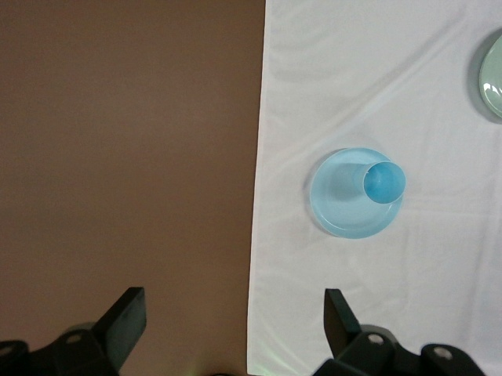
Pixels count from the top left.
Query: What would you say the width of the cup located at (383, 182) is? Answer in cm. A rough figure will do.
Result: 10 cm
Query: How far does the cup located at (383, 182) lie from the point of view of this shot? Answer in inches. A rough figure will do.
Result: 22 in
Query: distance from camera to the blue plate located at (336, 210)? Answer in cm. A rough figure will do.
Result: 62 cm
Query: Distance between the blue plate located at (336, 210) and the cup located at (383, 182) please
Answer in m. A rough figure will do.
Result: 0.11 m
